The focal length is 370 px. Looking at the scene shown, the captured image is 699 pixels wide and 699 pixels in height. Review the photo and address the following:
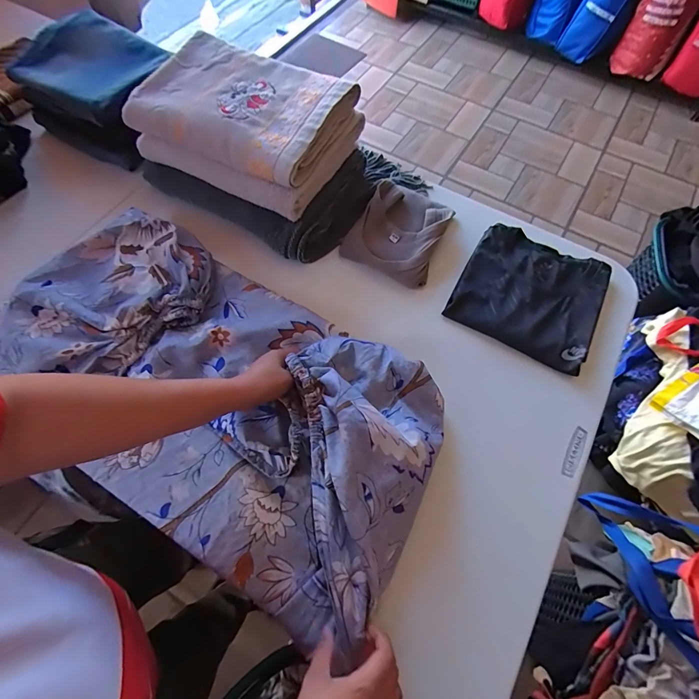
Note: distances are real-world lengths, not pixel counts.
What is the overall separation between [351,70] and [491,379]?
2.26 metres

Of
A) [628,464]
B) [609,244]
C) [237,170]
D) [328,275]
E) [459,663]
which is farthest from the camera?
[609,244]

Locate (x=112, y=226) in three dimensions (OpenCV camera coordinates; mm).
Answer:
(-402, -209, 624)

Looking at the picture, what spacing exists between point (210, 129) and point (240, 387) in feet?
1.33

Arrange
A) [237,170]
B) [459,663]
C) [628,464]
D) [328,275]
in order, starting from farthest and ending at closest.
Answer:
[628,464] > [328,275] > [237,170] > [459,663]

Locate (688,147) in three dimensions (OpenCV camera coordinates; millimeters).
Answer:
(1776, -1059, 1922)

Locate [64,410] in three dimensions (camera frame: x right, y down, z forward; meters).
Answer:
(-0.240, 0.052, 0.310)

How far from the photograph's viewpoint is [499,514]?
1.748ft

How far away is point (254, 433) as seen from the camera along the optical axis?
0.51 meters

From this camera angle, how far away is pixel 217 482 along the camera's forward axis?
0.50 metres

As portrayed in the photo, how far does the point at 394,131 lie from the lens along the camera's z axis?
6.252ft

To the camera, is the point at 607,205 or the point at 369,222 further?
the point at 607,205

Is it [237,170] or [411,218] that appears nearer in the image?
[237,170]

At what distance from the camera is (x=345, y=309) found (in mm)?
637

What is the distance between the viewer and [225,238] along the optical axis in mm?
709

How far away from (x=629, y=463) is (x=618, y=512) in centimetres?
11.5

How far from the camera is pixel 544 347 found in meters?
0.57

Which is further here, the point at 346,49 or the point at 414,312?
the point at 346,49

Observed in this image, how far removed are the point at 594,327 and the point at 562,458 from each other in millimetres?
225

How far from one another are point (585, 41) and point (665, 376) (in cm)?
202.5

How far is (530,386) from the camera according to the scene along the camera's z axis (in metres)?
0.56

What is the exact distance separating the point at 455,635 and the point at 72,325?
0.69 meters

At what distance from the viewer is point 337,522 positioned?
1.431 feet
